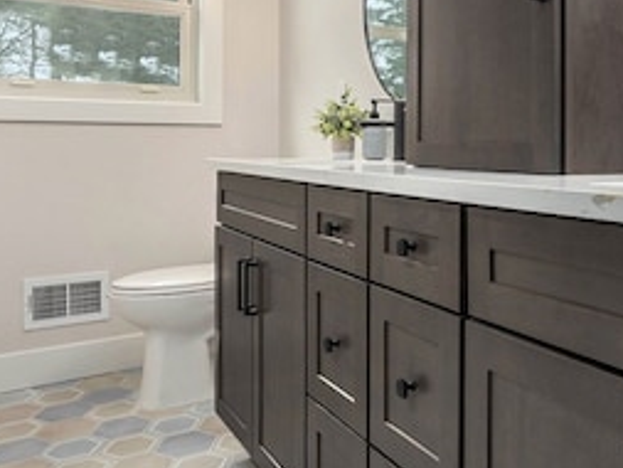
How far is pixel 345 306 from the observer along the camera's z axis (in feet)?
4.86

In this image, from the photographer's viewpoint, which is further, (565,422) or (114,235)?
(114,235)

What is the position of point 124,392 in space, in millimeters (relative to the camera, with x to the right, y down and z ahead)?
(-681, 602, 3168)

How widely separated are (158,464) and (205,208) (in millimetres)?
1344

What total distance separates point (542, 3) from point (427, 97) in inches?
18.1

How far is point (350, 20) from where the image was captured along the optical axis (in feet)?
9.08

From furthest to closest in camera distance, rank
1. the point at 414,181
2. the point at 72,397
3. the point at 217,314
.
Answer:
the point at 72,397 → the point at 217,314 → the point at 414,181

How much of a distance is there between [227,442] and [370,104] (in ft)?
4.08

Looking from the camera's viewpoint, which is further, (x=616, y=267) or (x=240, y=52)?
(x=240, y=52)

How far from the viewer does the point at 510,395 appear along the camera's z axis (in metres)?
0.98

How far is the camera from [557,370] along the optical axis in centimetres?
88

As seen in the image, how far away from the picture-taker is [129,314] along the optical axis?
2847 millimetres

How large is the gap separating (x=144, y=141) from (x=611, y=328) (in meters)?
2.87

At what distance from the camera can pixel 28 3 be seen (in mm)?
3237

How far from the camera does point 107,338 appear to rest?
11.2ft

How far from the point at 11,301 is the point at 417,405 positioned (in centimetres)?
246

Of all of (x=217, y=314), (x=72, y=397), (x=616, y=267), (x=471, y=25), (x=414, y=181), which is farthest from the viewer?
(x=72, y=397)

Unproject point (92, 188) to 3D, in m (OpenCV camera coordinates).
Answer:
(-0.88, -0.22, 3.34)

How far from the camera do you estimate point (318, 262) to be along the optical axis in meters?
1.61

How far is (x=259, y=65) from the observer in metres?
3.52

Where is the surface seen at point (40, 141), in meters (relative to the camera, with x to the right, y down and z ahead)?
(-1.06, -0.41, 3.25)

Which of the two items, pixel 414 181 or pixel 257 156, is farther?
pixel 257 156

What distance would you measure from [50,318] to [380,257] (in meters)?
2.34
